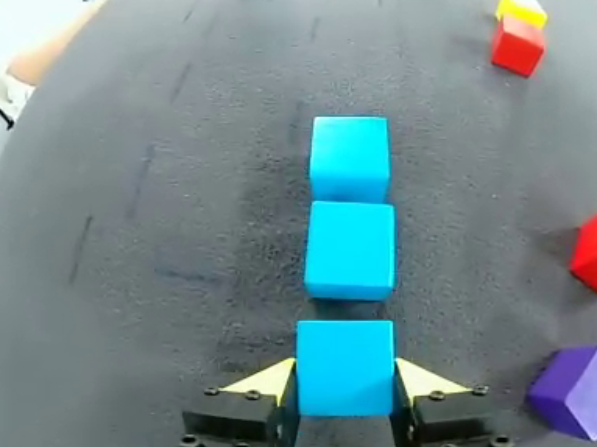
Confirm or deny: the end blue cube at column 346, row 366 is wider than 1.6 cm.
Yes.

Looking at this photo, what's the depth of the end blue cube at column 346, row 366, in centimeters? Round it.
Around 10 cm.

